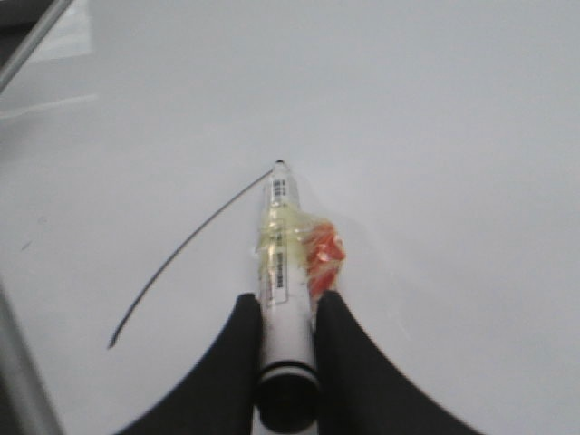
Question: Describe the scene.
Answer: A white, pen-like object with a black end lies between dark gripper fingers, over a plain pale surface. Beside it is a small red and yellowish item, and a thin dark line runs off to the left. The picture is somewhat blurry.

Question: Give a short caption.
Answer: Gripper over a white pen-like object

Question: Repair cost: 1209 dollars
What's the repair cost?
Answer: The repair cost is 1209 dollars.

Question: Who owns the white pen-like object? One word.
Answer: Unknown

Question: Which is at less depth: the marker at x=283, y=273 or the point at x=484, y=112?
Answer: marker at x=283, y=273

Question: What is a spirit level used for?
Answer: It is used to check whether a surface is perfectly horizontal or vertical.

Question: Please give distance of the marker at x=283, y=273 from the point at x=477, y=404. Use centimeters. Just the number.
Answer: 8.9

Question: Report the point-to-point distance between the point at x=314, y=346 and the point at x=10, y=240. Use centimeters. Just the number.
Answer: 27.8

